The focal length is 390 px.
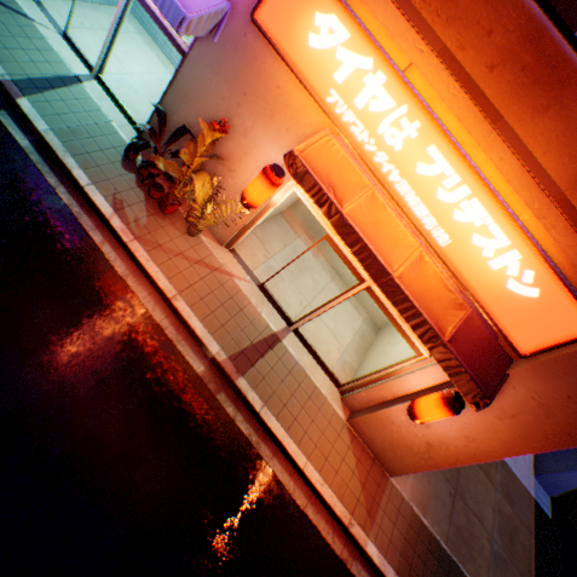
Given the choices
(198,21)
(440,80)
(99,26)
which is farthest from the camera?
(99,26)

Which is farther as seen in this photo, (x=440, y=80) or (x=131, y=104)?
(x=131, y=104)

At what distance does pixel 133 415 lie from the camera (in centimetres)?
634

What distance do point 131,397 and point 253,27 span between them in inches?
258

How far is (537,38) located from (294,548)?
27.8ft

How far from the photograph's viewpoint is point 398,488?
9169 mm

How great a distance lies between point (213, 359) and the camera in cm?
760

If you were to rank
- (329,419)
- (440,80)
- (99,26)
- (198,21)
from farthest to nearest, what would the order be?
(99,26), (329,419), (198,21), (440,80)

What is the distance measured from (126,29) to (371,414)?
11.9m

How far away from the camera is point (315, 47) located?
228 inches

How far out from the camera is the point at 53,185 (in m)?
7.08

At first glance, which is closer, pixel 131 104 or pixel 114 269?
pixel 114 269

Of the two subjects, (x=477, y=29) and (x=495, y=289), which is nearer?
(x=477, y=29)

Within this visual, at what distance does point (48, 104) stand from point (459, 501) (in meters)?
13.2

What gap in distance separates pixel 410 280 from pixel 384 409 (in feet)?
10.7

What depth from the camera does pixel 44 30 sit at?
8283 millimetres

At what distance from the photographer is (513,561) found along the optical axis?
10.7 meters

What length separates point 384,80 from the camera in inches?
219

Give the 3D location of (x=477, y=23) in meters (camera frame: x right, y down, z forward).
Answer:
(2.36, -3.34, 4.68)

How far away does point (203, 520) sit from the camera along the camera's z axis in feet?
20.9

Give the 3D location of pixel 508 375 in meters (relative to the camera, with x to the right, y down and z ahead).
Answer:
(3.63, 1.41, 6.67)

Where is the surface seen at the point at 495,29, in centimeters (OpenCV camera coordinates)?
(256, -322, 463)

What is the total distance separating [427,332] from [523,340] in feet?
4.98
